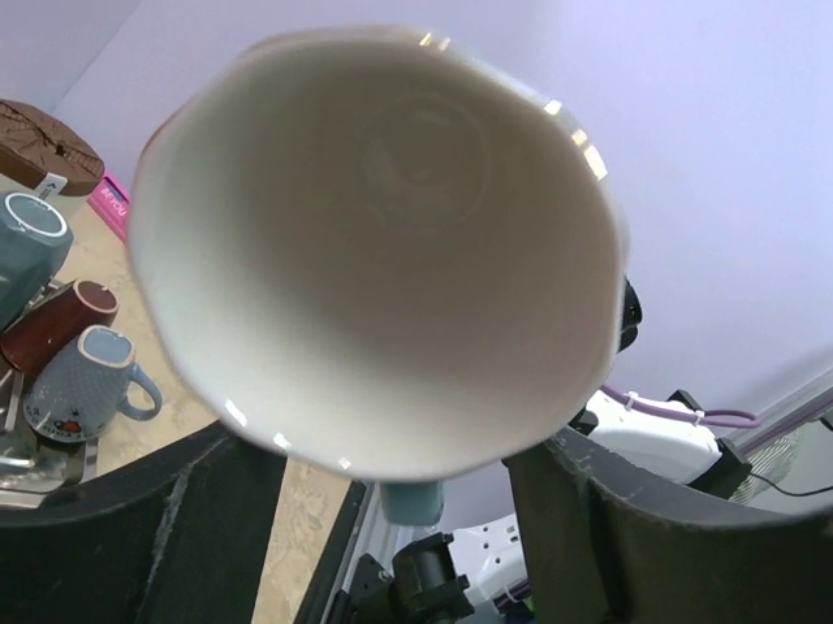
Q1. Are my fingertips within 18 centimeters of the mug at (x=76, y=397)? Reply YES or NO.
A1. NO

